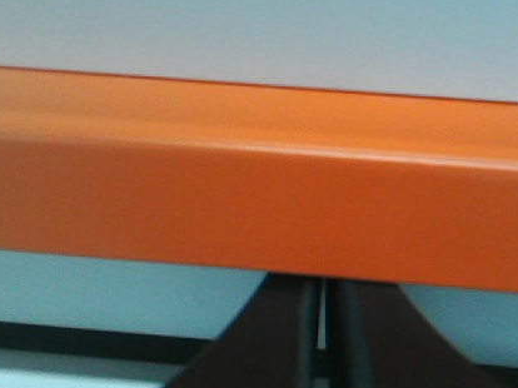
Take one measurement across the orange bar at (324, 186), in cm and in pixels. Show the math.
Actual size ≈ 3.0 cm
Opposite edges: (319, 273), (331, 99)
Size in the image = √((331 - 319)² + (273 - 99)²) = 174 px
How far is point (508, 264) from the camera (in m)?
0.090
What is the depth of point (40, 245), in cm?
9.9
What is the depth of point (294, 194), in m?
0.091
